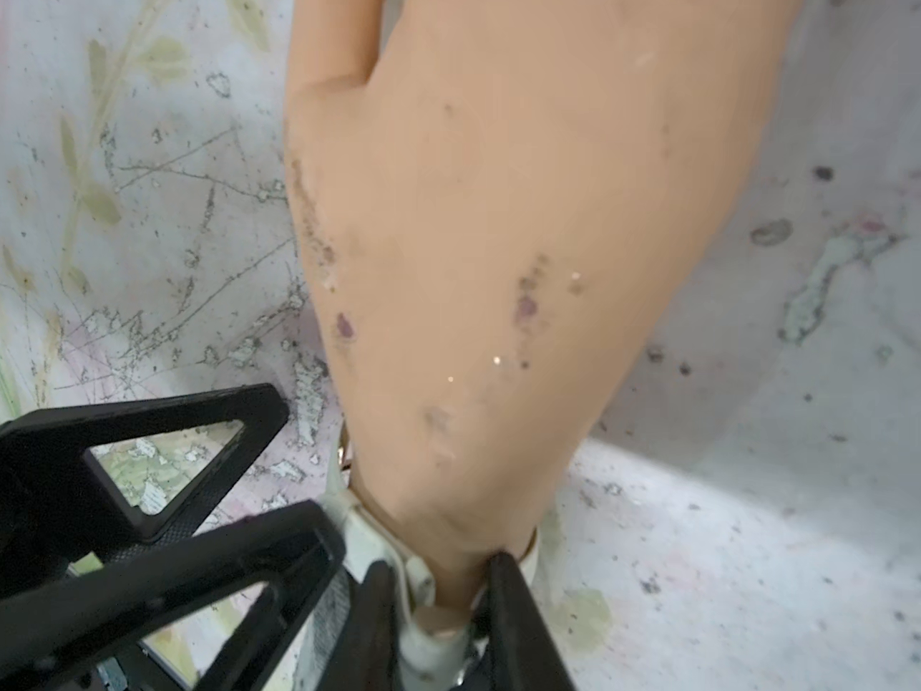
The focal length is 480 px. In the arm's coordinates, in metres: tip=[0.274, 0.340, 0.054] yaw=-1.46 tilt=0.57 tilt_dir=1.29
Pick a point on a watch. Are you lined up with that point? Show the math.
Watch: pixel (422, 642)
Going straight down, the gripper lands at: (436, 585)
Error right in the picture ~ 0.002 m
Error up in the picture ~ -0.003 m
Picture right, in the arm's axes = (cos(yaw), sin(yaw)) = (cos(-1.46), sin(-1.46)) = (0.111, -0.994)
Picture up, in the arm's axes = (-sin(yaw), cos(yaw)) = (0.994, 0.111)
Move = error right * picture right + error up * picture up = 0.002 * (0.111, -0.994) + (-0.003) * (0.994, 0.111) = (-0.003, -0.002) m
Target = tip + move = (0.274, 0.340) + (-0.003, -0.002) = (0.271, 0.338) m
Distance to move = sqrt((-0.003)**2 + (-0.002)**2) = 0.004 m
Lined up (within 0.02 m)? 0.004 < 0.02, so yes
